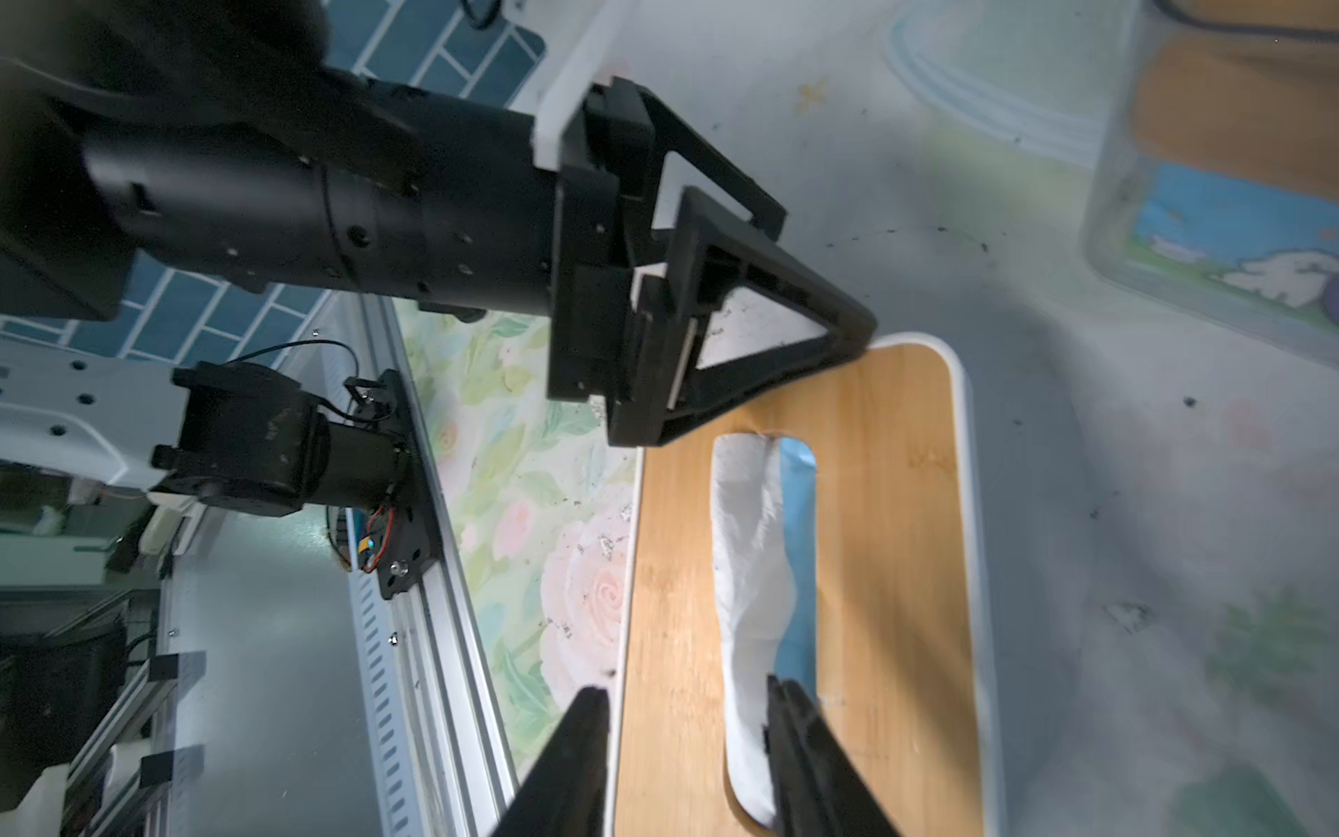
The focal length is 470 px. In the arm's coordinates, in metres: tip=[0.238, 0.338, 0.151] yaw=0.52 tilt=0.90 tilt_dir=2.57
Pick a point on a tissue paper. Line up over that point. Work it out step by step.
Tissue paper: pixel (747, 566)
Going straight down, the gripper lands at: (773, 666)
Offset right in the picture ≈ -0.007 m
Offset up in the picture ≈ 0.028 m
Picture right, in the arm's axes = (cos(yaw), sin(yaw)) = (cos(0.52), sin(0.52)) = (0.868, 0.497)
Picture up, in the arm's axes = (-sin(yaw), cos(yaw)) = (-0.497, 0.868)
Move = offset right * picture right + offset up * picture up = -0.007 * (0.868, 0.497) + 0.028 * (-0.497, 0.868) = (-0.020, 0.021) m
Goal = tip + move = (0.238, 0.338) + (-0.020, 0.021) = (0.218, 0.359) m
Length of the move = sqrt((-0.020)^2 + 0.021^2) = 0.029 m
Lined up before moving (within 0.02 m)? 0.029 >= 0.02, so no
